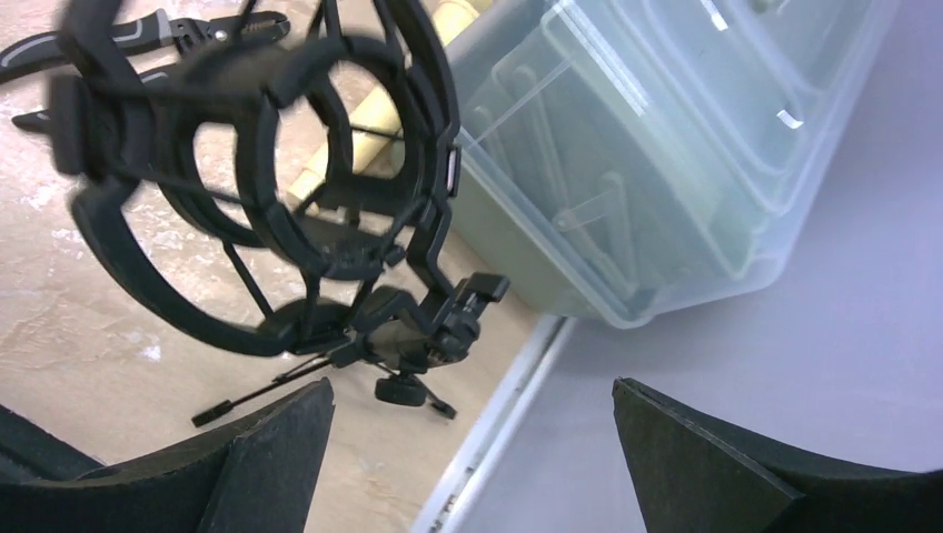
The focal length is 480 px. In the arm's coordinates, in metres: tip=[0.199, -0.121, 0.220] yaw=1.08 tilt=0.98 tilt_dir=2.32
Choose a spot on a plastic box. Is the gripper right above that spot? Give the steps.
Plastic box: at (656, 110)
Where the gripper would land: (407, 382)
Error right in the image: about 0.097 m
Error up in the image: about 0.119 m
Image right, in the arm's axes = (cos(yaw), sin(yaw)) = (cos(1.08), sin(1.08)) = (0.471, 0.882)
Image up, in the arm's axes = (-sin(yaw), cos(yaw)) = (-0.882, 0.471)
Move = error right * image right + error up * image up = 0.097 * (0.471, 0.882) + 0.119 * (-0.882, 0.471) = (-0.059, 0.142) m
New position = tip + move = (0.199, -0.121) + (-0.059, 0.142) = (0.140, 0.021) m
Distance to move = sqrt((-0.059)^2 + 0.142^2) = 0.154 m
Lined up (within 0.02 m)? 0.154 >= 0.02, so no
